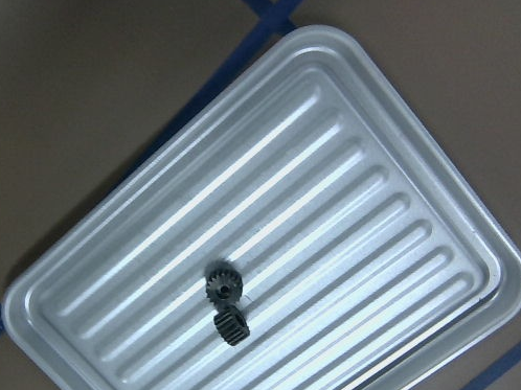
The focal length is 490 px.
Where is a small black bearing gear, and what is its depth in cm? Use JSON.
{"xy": [231, 324], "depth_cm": 27.7}
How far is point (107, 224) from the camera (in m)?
0.29
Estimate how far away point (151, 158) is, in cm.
27.1
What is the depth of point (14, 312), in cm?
29.8
